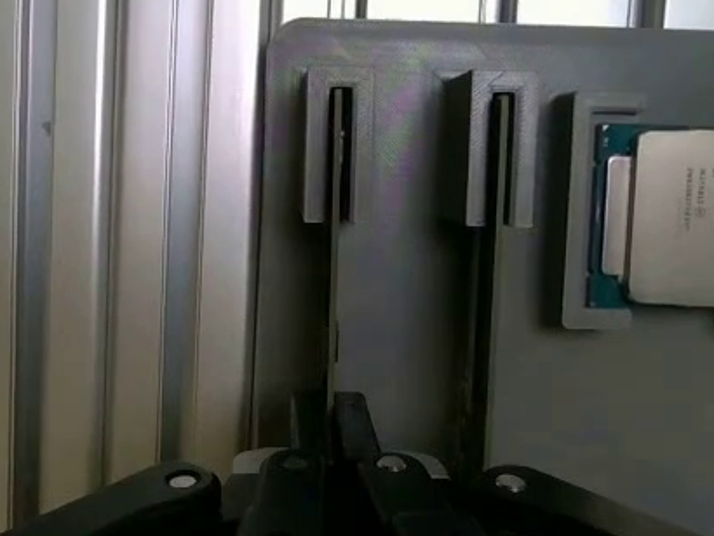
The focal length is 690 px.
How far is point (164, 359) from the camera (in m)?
0.185
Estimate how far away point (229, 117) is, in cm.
17.9
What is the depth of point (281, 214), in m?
0.178
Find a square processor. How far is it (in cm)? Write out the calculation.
Pixel: (697, 207)
Endpoints: (697, 304), (702, 129)
Apparent span = √((702 − 697)² + (304 − 129)²) = 175 px
Real span ≈ 4.2 cm
Distance = focal length × real span ÷ apparent span = 690 × 4.2 ÷ 175 = 16.6 cm
